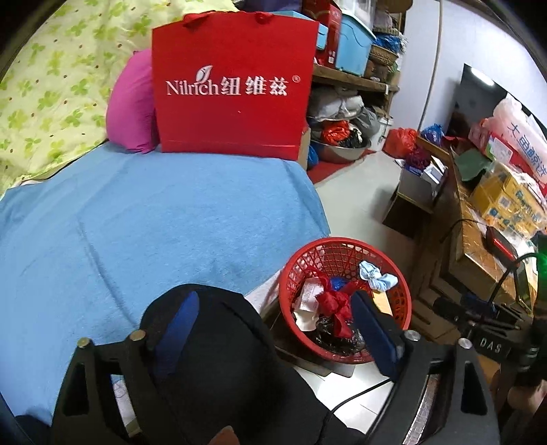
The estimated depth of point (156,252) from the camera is 10.3 inches.
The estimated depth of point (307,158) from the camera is 45.2 inches.
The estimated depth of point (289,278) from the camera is 13.7 inches.
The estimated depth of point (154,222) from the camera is 11.7 inches.
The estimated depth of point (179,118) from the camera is 15.0 inches.
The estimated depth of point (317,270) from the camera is 17.1 inches.
